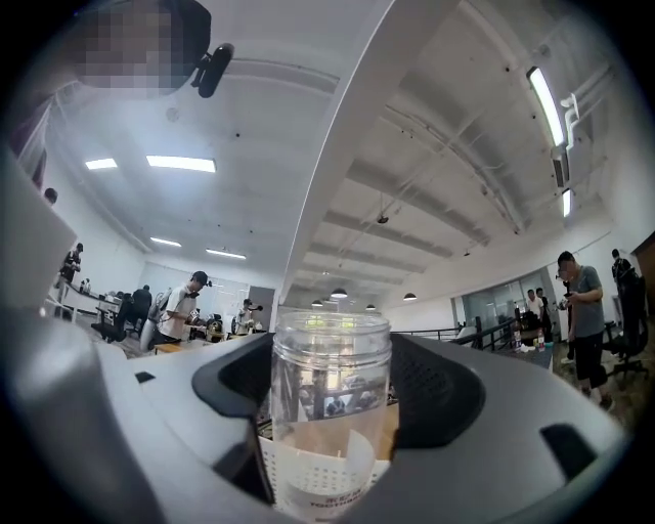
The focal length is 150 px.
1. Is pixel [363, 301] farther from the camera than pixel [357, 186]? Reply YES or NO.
YES
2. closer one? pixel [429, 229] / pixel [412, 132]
pixel [412, 132]
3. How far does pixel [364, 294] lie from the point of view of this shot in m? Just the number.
7.94
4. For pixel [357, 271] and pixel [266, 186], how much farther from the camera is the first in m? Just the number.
3.66
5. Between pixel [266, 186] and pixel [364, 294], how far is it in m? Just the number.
6.75
